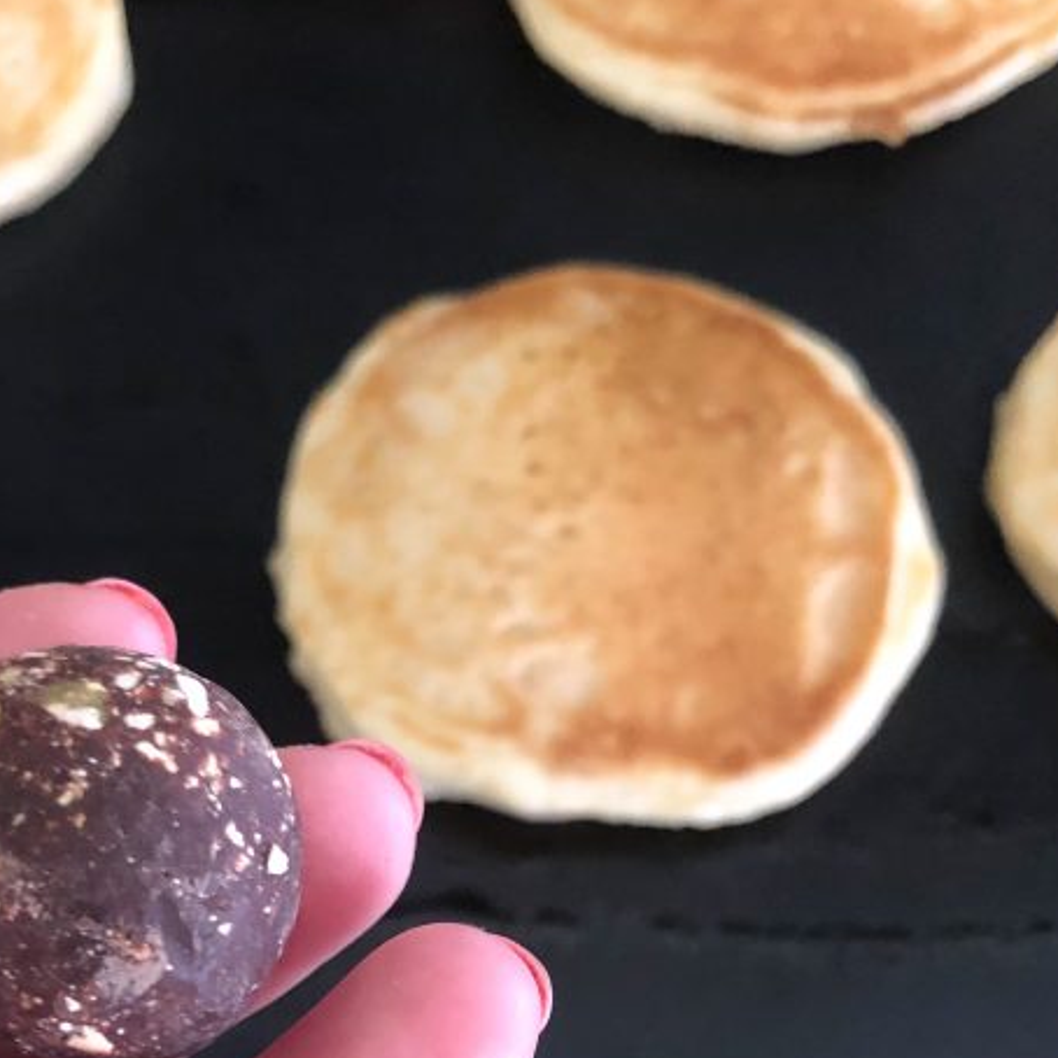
real distance the point at (94, 217) to the pancake at (607, 548): 10.6cm
the pancake at (607, 548) observed depth: 51.2cm
the point at (898, 793)–the point at (861, 828) distance: 0.9cm
